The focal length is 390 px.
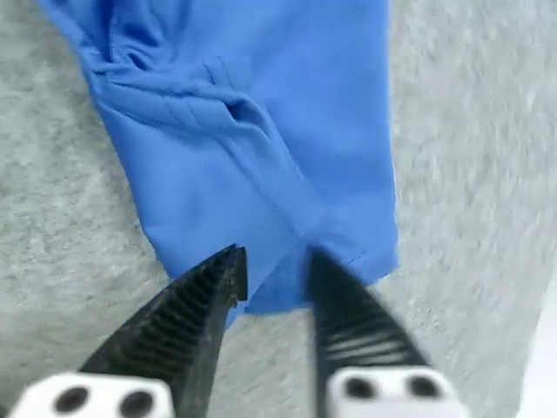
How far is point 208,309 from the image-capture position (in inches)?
4.02

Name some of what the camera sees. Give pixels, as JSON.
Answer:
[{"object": "blue shirt", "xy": [261, 104]}]

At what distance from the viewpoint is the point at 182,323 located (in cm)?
9.6

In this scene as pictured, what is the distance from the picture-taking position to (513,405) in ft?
1.65

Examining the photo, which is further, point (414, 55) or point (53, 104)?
point (414, 55)

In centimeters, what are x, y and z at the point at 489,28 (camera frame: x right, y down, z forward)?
(13.7, -11.1, 25.1)

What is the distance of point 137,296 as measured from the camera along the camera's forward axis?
0.653 ft

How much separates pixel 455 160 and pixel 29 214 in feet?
0.84

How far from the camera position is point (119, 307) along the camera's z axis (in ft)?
0.65

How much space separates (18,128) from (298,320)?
18.8 cm

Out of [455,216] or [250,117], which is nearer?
[250,117]

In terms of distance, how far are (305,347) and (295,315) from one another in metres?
0.03

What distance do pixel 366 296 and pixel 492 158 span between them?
0.24m

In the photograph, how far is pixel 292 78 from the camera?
0.618ft

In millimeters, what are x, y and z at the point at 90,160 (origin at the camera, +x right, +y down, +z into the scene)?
(-76, -18, 165)

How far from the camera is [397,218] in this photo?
0.27 metres

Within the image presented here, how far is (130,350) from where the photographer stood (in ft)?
0.28

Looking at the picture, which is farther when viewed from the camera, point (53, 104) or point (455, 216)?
point (455, 216)
